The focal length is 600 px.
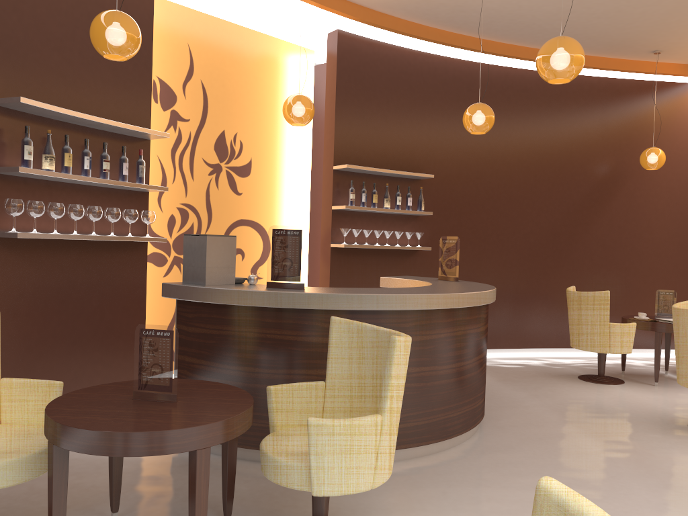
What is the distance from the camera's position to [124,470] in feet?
11.7

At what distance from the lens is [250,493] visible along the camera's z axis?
10.9 ft

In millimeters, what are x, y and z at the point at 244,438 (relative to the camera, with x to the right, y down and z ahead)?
(-633, 1144, 3778)

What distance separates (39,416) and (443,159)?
5675 millimetres

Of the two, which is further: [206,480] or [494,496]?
[494,496]

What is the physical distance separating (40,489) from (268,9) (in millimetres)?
5047

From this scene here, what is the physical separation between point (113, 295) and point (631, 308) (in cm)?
675

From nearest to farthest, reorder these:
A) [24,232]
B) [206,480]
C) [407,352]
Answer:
1. [206,480]
2. [407,352]
3. [24,232]

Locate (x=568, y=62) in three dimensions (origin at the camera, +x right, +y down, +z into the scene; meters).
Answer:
(1.40, -1.22, 3.70)

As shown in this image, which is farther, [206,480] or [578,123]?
[578,123]

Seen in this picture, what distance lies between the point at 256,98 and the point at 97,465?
175 inches

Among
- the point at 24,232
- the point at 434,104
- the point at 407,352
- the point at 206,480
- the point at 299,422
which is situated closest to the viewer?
the point at 206,480

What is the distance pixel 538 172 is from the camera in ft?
26.0

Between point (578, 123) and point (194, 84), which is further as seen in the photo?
point (578, 123)

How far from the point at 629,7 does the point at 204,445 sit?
20.6ft

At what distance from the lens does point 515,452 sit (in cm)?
414

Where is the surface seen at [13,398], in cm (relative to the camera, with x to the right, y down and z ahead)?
(-164, 70, 296)

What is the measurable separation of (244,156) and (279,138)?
1.84 ft

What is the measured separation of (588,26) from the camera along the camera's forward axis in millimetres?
6834

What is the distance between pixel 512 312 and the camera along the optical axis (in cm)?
791

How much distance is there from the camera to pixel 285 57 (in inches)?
278

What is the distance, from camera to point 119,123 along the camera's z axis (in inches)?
179

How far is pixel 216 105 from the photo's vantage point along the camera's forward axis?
6.43 meters
